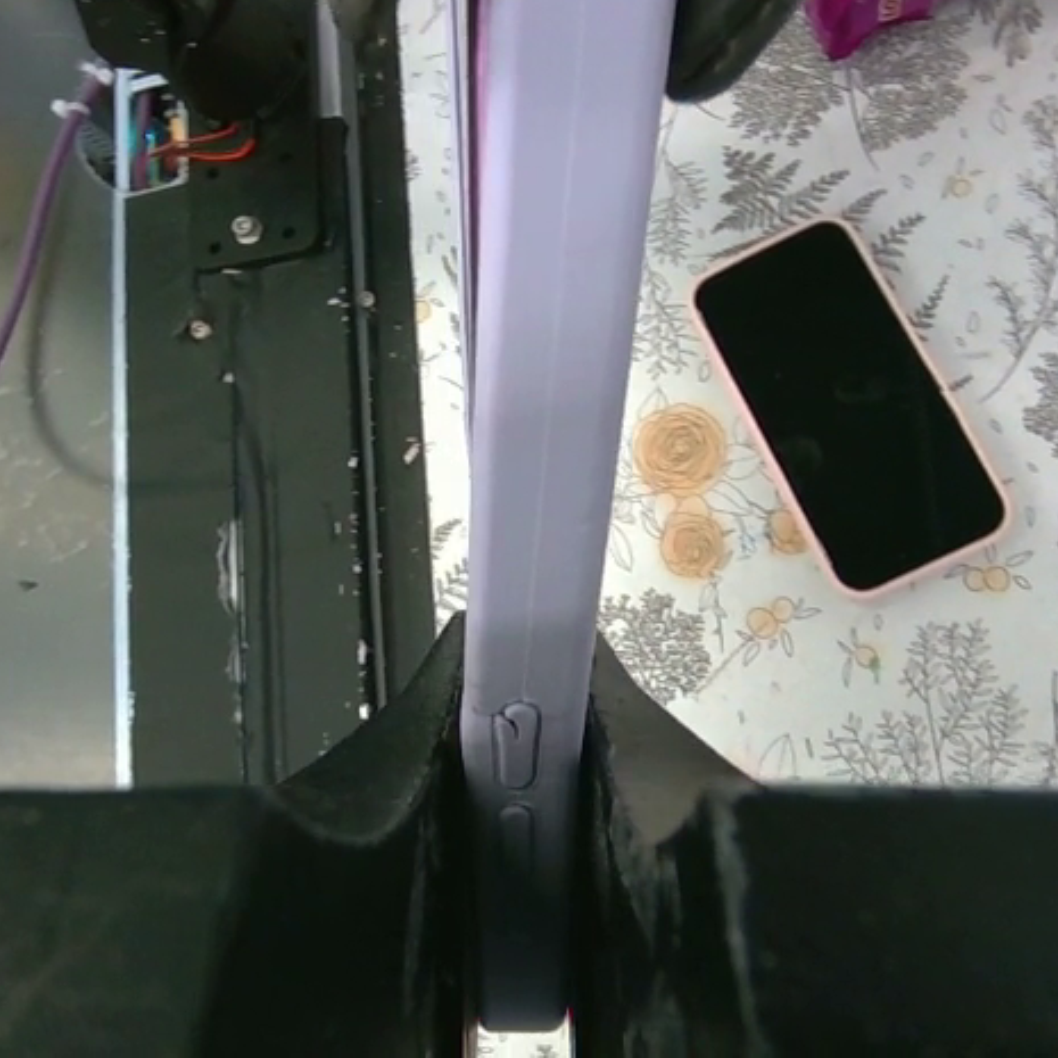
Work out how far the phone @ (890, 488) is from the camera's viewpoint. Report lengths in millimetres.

348 mm

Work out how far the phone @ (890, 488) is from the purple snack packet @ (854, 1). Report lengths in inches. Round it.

8 in

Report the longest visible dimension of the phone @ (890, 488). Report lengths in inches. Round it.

6 in

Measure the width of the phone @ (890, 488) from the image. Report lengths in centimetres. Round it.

7 cm

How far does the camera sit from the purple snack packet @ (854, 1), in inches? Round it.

14 in

